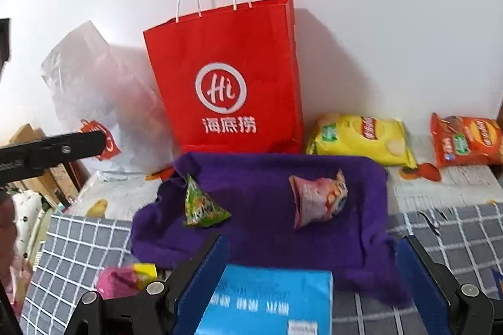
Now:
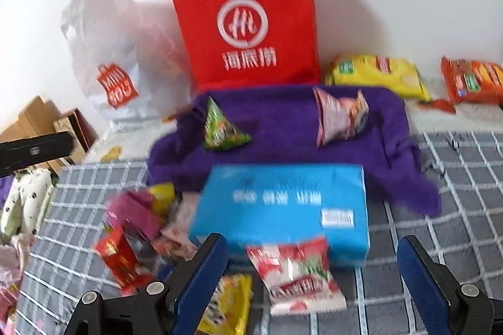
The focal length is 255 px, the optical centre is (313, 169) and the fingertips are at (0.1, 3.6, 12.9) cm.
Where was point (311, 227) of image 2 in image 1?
out of view
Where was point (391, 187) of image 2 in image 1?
[362, 282]
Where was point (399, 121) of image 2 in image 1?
[378, 203]
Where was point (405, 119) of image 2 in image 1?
[385, 199]
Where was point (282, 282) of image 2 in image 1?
out of view
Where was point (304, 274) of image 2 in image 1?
out of view
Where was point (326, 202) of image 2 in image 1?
[293, 312]
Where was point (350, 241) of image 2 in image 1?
out of view
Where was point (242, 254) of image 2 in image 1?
out of view
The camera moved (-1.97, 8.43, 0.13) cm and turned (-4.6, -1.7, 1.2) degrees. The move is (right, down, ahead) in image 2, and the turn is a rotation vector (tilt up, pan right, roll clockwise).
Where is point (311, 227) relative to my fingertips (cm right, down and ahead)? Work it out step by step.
Match in image 1: out of view, so can't triangulate
Estimated depth ≈ 19.6 cm
Right of the camera = (x - centre x) · depth / focal length = (311 - 313) · 19.6 / 255 = -0.2 cm
Down from the camera = (y - centre y) · depth / focal length = (227 - 169) · 19.6 / 255 = 4.5 cm
From the fingertips = (right, down, depth) - fingertips = (-0.2, 4.5, 19.6) - (0.1, 3.6, 12.9) = (-0.3, 0.9, 6.7) cm
Would the fingertips close on that exact spot? no
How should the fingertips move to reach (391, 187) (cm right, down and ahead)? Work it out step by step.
Match in image 1: (362, 282)
Lens distortion: too large to triangulate
Estimated depth ≈ 26.0 cm
Right of the camera ≈ 8.3 cm
Down from the camera ≈ 1.8 cm
From the fingertips = (right, down, depth) - fingertips = (8.3, 1.8, 26.0) - (0.1, 3.6, 12.9) = (8.2, -1.8, 13.1) cm
Would the fingertips close on that exact spot? no
